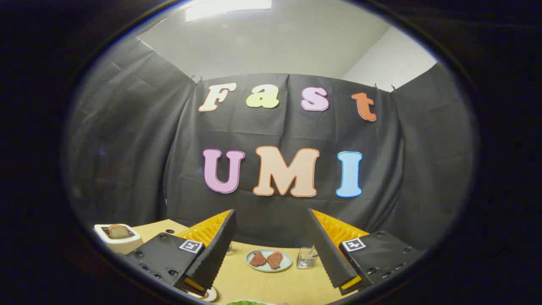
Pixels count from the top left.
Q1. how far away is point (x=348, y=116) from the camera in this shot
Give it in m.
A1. 0.779 m

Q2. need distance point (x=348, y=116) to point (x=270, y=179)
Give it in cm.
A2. 67.3 cm

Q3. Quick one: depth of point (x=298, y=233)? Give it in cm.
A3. 70.0 cm

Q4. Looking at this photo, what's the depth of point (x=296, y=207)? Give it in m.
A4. 0.724 m

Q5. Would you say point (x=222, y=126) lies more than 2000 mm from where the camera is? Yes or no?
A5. no

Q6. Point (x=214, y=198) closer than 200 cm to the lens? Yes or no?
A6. yes

